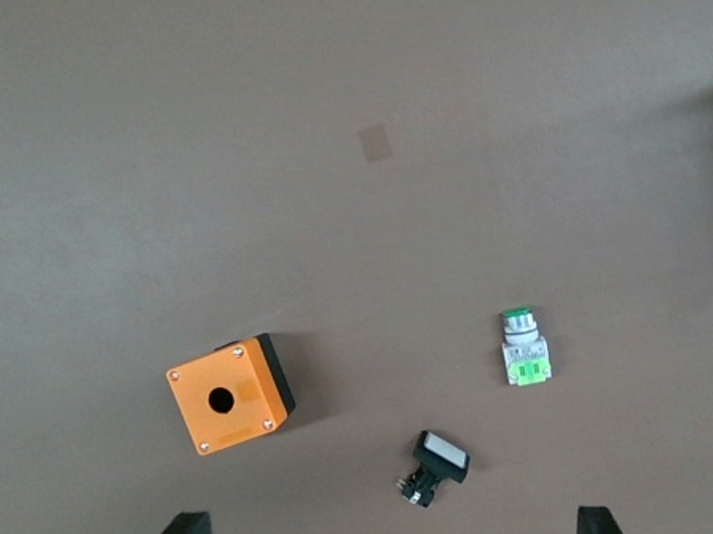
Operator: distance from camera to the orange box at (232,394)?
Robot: 50.1 cm
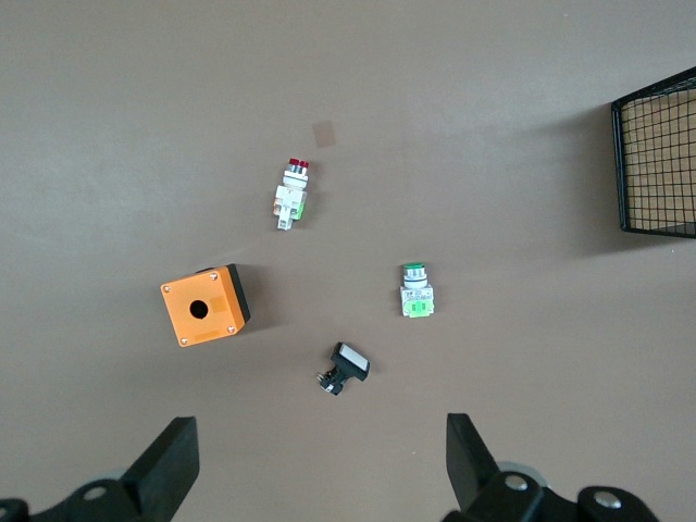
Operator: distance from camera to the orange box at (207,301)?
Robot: 47.0 cm
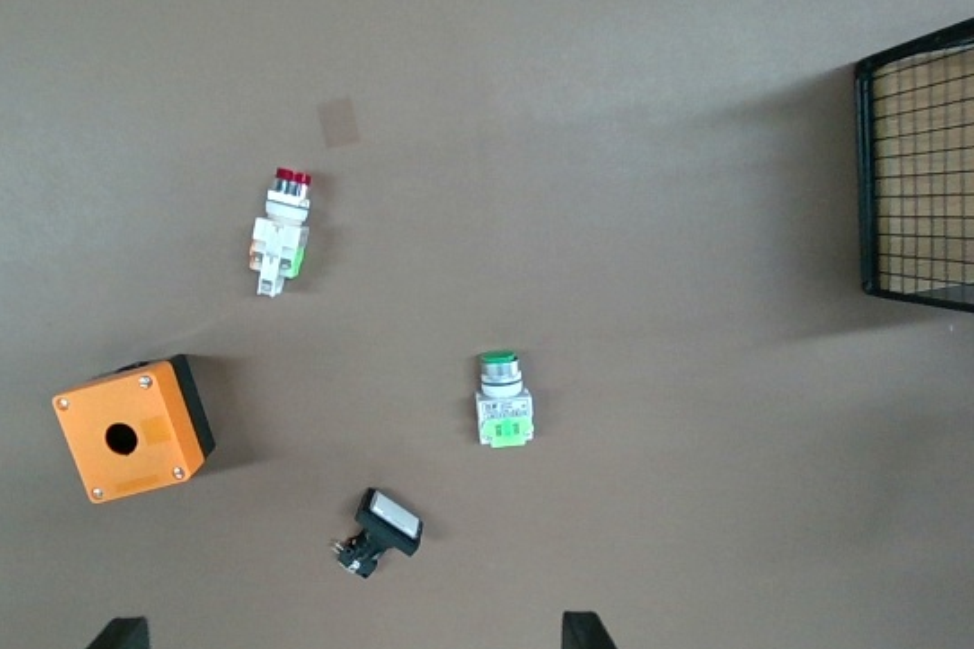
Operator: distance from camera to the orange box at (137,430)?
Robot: 44.2 cm
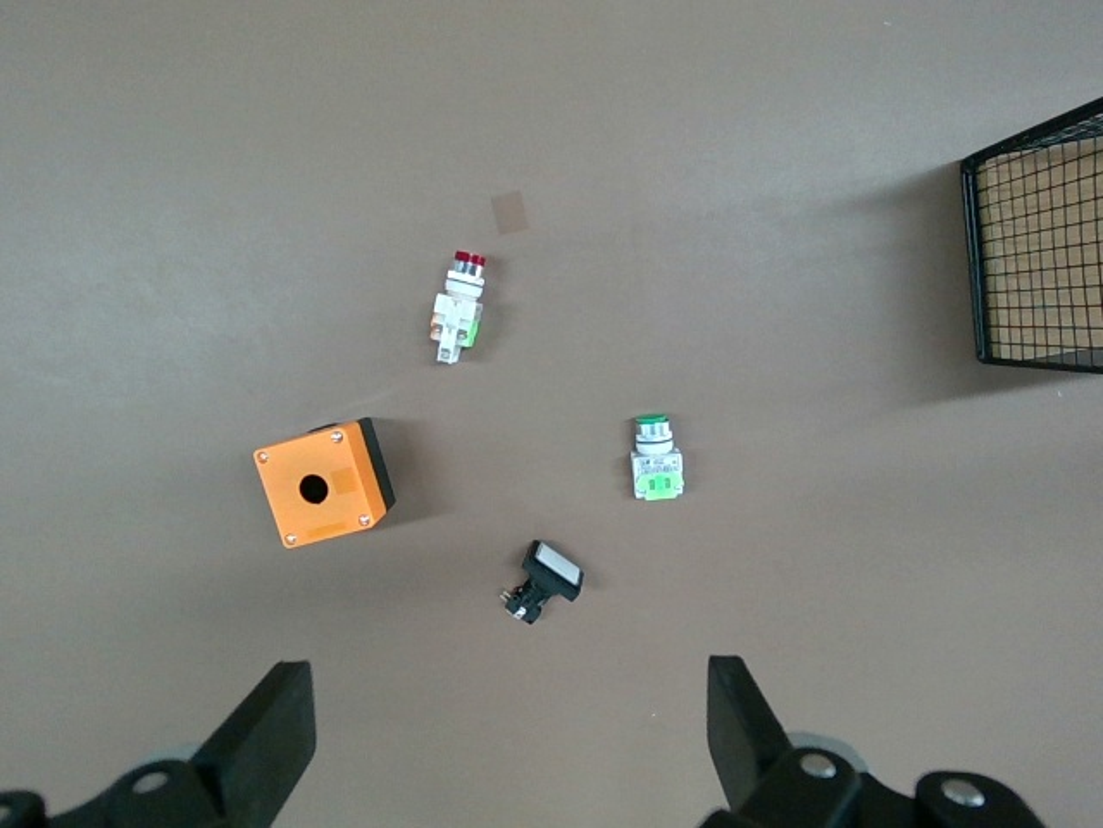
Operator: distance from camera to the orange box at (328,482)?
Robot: 47.4 cm
